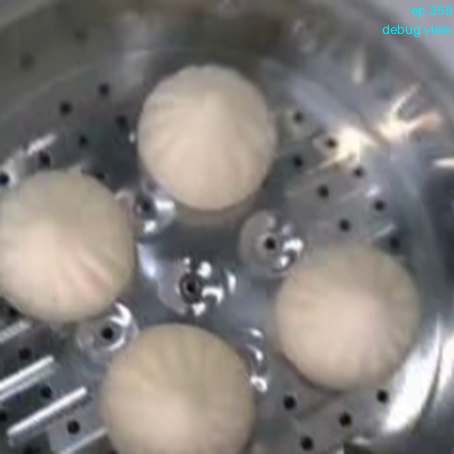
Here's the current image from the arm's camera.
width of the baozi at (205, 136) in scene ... 2.9 inches
